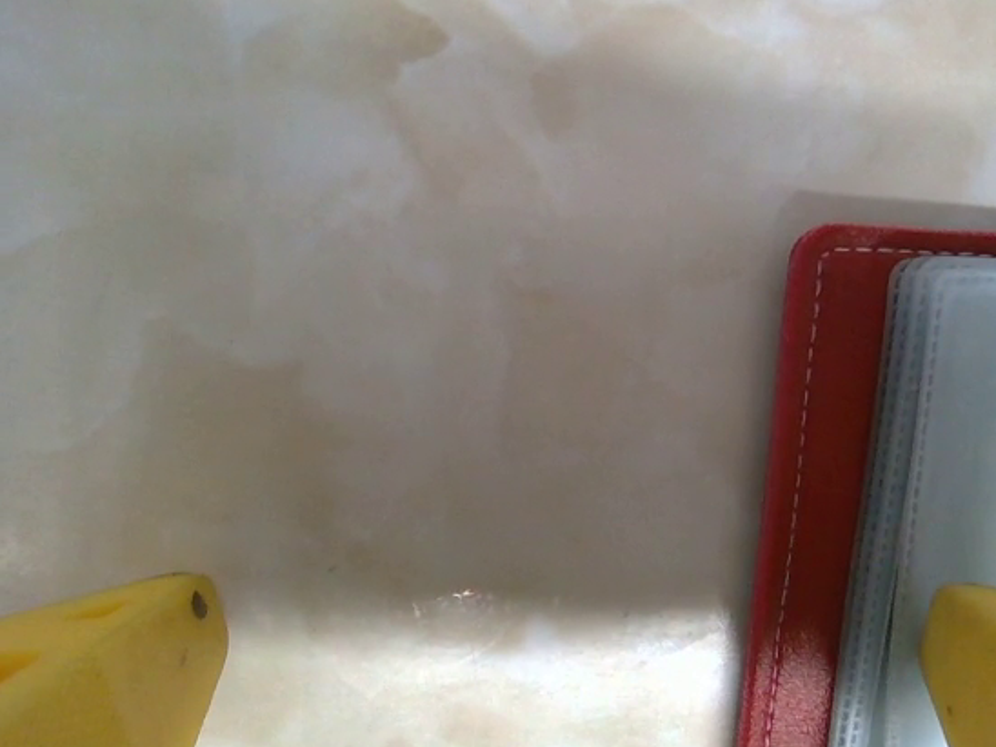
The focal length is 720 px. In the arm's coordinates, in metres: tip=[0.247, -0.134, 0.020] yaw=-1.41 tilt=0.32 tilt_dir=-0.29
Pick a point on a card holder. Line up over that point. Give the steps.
Card holder: pixel (815, 515)
Where the gripper would land: (563, 579)
Offset right in the image ≈ 0.034 m
Offset up in the image ≈ 0.011 m
Image right, in the arm's axes = (cos(yaw), sin(yaw)) = (cos(-1.41), sin(-1.41)) = (0.160, -0.987)
Image up, in the arm's axes = (-sin(yaw), cos(yaw)) = (0.987, 0.160)
Move = offset right × image right + offset up × image up = 0.034 × (0.160, -0.987) + 0.011 × (0.987, 0.160) = (0.016, -0.032) m
New position = tip + move = (0.247, -0.134) + (0.016, -0.032) = (0.263, -0.166) m
Distance to move = √(0.016² + (-0.032)²) = 0.036 m
Lined up before moving (within 0.02 m)? 0.036 ≥ 0.02, so no
